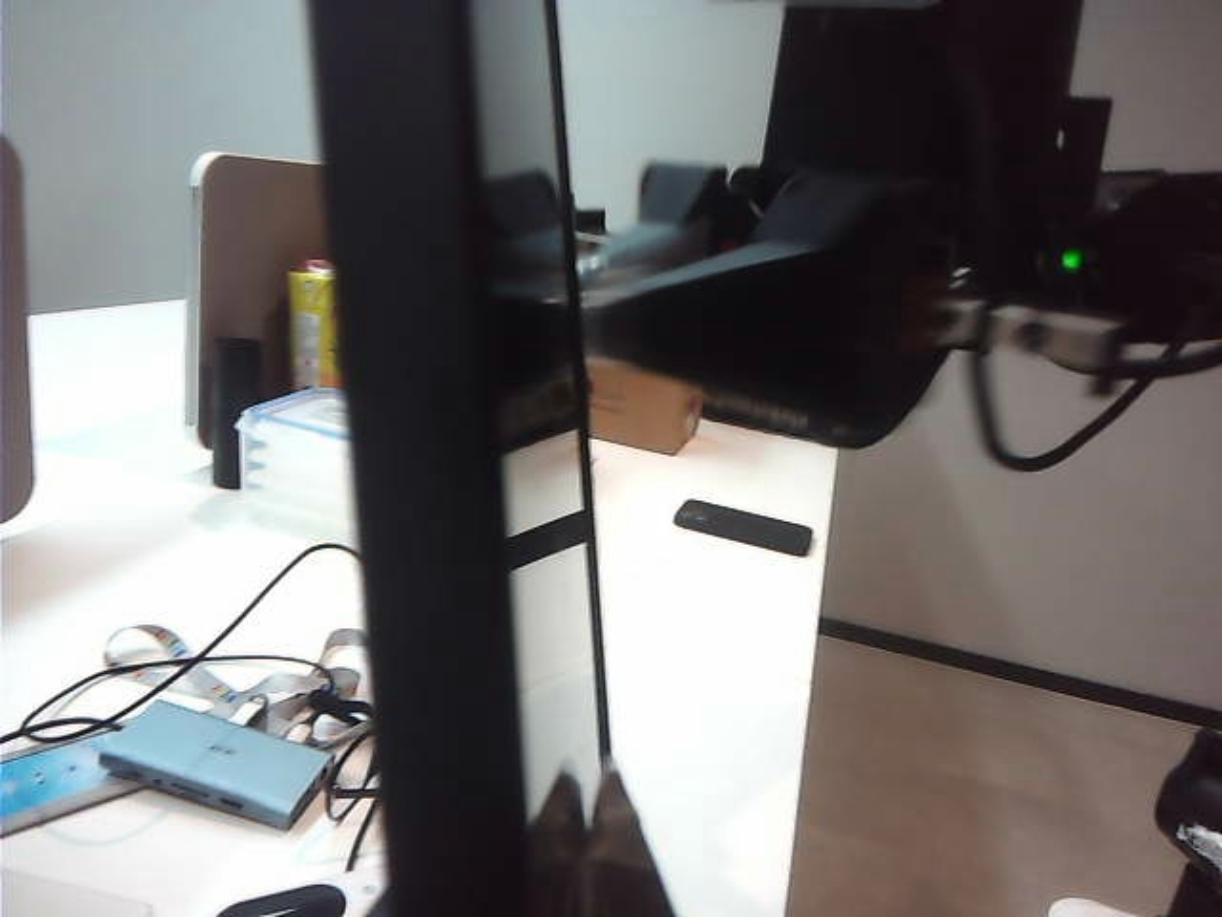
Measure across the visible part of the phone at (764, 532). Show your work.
Actual size ≈ 16.6 cm
Edges: (678, 510), (811, 544)
Apparent size = sqrt((811 - 678)^2 + (544 - 510)^2) = 137 px
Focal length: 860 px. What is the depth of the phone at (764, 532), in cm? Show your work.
Distance from the camera = focal length * actual size / apparent size = 860 * 16.6 / 137 = 104.2 cm
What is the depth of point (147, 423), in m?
1.11
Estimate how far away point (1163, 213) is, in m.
0.28
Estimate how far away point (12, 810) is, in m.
0.47
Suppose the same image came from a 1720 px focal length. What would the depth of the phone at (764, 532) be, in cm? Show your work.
Distance from the camera = focal length * actual size / apparent size = 1720 * 16.6 / 137 = 208.4 cm
